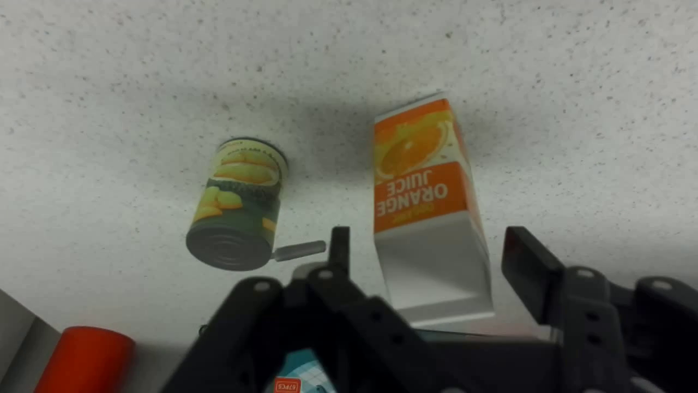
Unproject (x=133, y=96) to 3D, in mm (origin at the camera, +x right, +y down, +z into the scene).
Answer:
(-111, -52, 206)

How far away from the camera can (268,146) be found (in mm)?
227

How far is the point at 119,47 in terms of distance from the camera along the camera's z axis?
18.5cm

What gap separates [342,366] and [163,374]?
0.556 metres

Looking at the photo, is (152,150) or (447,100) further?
(152,150)

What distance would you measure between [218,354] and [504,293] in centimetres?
33.0

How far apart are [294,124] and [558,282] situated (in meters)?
0.147

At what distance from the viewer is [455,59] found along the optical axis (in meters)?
0.181

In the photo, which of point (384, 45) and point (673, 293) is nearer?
point (673, 293)

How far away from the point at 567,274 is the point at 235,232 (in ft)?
0.457

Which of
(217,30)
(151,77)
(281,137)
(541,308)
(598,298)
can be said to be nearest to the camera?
(598,298)

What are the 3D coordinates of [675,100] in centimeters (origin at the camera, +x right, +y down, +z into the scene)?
(15.7, -4.7, 19.4)

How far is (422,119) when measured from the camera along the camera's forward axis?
0.185 meters

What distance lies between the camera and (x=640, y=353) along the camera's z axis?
0.115 metres

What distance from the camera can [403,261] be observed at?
0.516ft

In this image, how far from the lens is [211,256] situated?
0.205 meters

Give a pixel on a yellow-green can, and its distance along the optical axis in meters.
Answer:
(240, 202), 0.197 meters

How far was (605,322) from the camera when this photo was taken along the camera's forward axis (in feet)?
0.303
